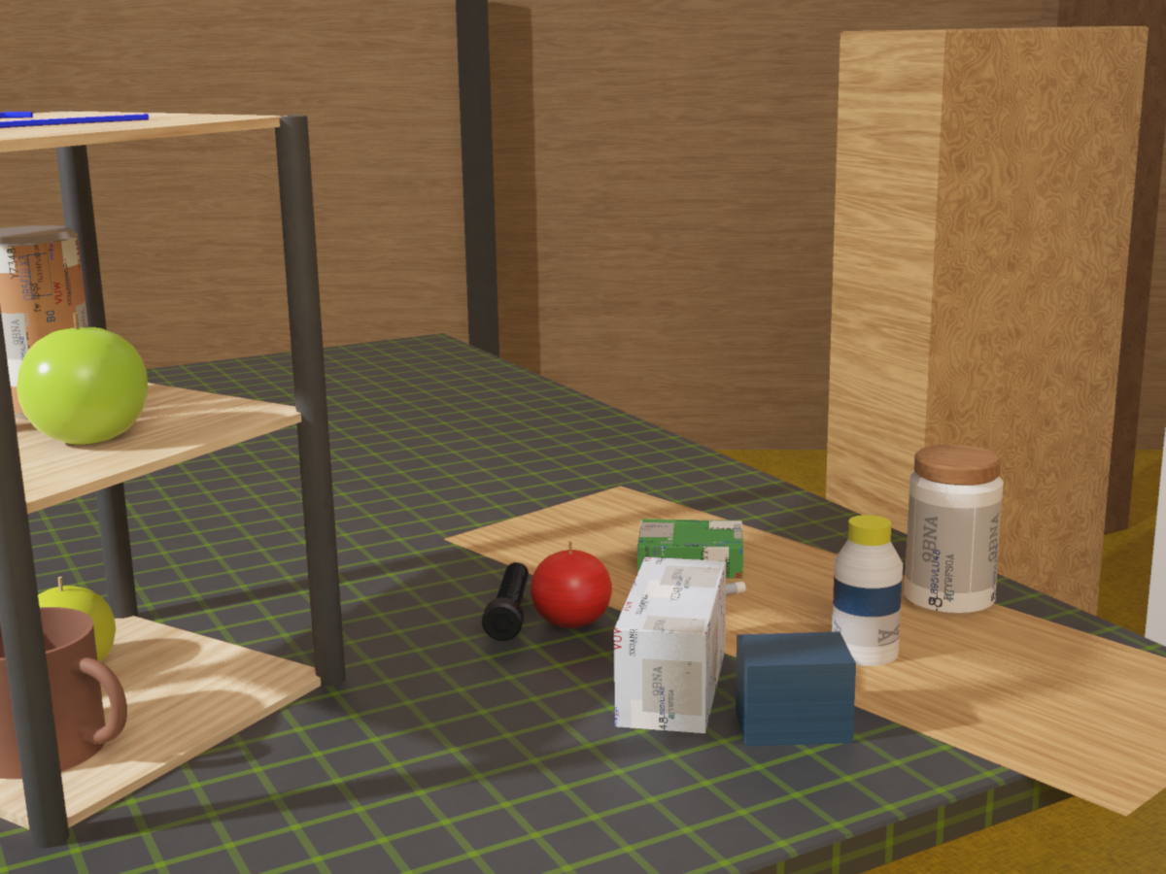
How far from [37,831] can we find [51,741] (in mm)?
55

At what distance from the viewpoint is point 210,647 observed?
3.508 feet

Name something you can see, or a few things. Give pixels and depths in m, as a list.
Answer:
- bottle (868,591): 1.017 m

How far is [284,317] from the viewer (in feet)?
14.35

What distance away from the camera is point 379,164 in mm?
4230

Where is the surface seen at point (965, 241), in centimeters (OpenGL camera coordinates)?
(60.2, 30.8, -224.8)

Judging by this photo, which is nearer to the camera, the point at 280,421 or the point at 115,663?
the point at 280,421

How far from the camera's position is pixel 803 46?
13.349 ft

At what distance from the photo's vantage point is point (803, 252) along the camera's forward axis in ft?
13.88

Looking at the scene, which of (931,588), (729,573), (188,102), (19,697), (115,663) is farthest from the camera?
(188,102)

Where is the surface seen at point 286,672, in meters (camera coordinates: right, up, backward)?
(-0.213, -0.169, -1.025)

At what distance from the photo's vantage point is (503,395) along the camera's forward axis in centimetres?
181.9

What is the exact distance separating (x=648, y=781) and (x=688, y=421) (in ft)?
11.59

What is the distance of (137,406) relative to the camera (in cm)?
88.9

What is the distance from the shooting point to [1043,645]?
106.2 centimetres

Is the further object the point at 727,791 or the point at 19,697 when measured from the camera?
the point at 727,791

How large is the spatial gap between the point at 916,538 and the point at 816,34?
3214 mm

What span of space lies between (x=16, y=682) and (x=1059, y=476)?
2.04 metres
